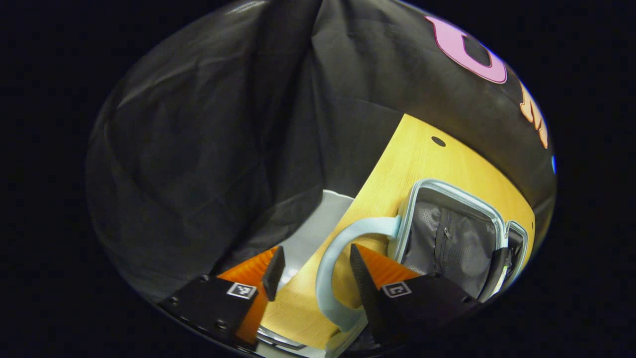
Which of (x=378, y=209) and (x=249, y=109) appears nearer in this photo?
(x=378, y=209)

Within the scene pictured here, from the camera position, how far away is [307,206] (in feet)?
2.824

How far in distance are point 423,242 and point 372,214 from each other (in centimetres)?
9.0

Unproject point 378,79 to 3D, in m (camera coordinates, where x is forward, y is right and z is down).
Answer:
(0.436, 0.223, -0.428)

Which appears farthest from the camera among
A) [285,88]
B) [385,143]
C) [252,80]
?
[385,143]

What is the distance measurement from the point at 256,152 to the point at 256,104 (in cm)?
17.2

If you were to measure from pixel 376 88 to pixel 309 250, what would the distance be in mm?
902

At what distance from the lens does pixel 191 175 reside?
287 mm

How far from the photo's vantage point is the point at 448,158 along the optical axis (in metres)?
0.336

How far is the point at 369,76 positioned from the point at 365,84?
0.042 m

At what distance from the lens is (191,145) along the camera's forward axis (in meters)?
0.259

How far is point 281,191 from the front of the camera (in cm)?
72.7

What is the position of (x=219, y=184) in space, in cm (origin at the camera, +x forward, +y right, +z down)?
(38.1, -27.2, 0.7)

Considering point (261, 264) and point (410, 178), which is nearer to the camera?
point (261, 264)

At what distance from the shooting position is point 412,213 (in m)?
0.153

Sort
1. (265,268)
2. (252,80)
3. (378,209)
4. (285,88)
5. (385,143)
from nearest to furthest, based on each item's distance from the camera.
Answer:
(265,268) < (378,209) < (252,80) < (285,88) < (385,143)

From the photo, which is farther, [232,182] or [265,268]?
[232,182]

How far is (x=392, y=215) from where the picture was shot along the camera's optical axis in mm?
220

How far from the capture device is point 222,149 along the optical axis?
34.2 cm

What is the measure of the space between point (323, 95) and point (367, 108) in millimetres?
190

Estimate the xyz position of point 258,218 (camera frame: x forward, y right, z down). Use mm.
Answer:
(669, -266, 185)

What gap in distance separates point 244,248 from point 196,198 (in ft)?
1.375

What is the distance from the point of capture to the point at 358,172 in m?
0.801
